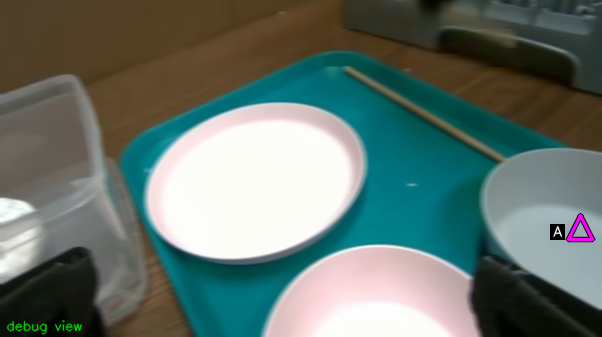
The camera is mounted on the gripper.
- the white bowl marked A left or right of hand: right
